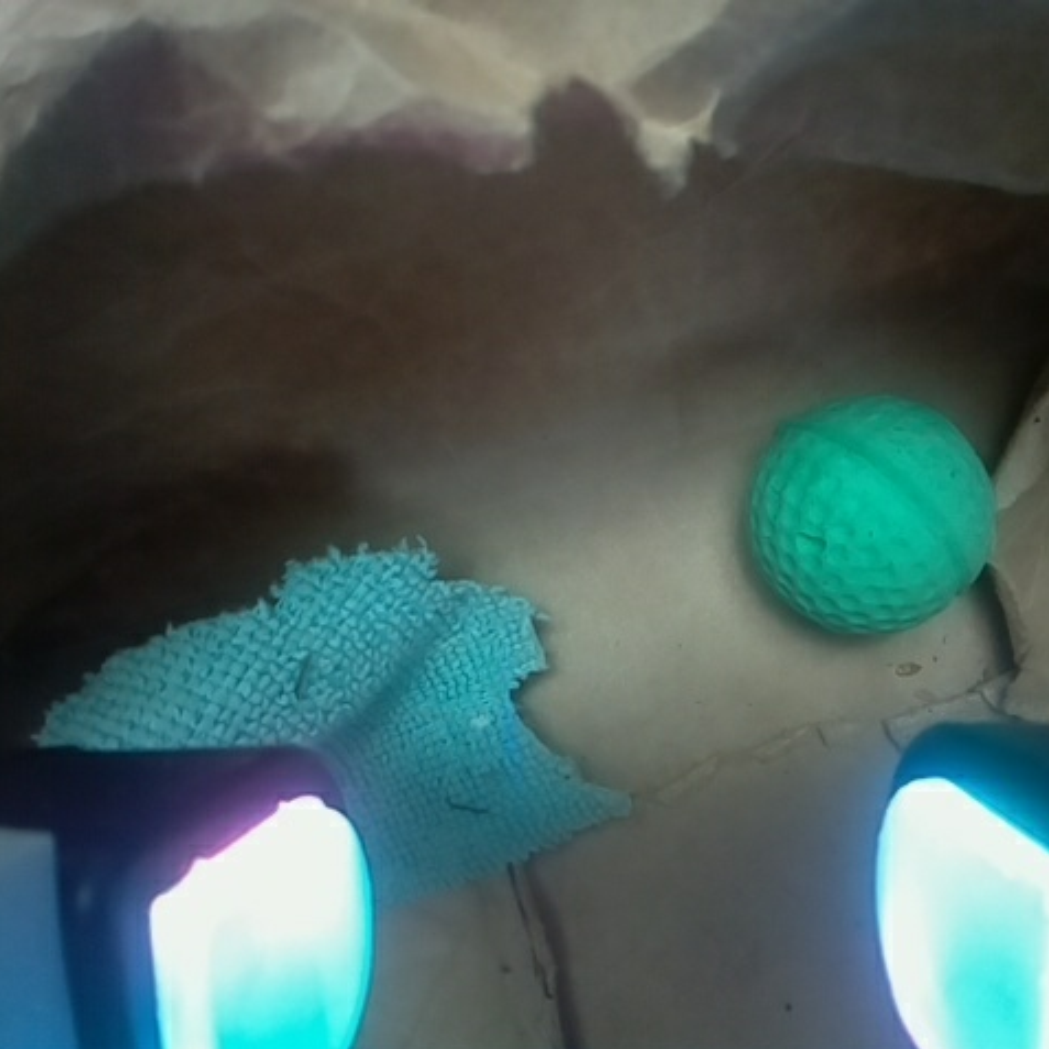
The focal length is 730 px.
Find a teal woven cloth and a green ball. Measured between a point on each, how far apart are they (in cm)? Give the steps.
Teal woven cloth: pixel (366, 707), depth ≈ 11.8 cm
Green ball: pixel (874, 511), depth ≈ 10.8 cm
Difference across the image ≈ 8.5 cm
Depth difference = 11.8 - 10.8 = 1.0 cm
Distance = sqrt(difference across the image^2 + depth difference^2) = sqrt(8.5^2 + 1.0^2) = 8.6 cm
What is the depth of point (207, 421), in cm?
11.5
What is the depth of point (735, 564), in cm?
14.6
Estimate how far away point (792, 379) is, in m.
0.15
